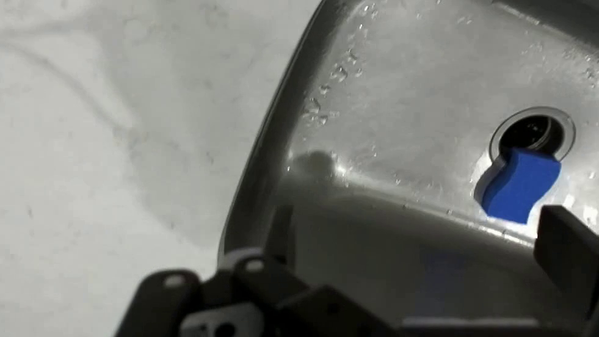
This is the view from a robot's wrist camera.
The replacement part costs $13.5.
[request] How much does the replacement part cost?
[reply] The replacement part costs $13.5.
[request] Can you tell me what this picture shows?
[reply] A robot gripper reaches over a wet metal sink with a wavy blue sponge by its drain, beside a pale countertop.
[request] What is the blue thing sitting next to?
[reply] The sink's drain
[request] Tell me the distance from the camera to point (537, 112).
[reply] 0.595 m
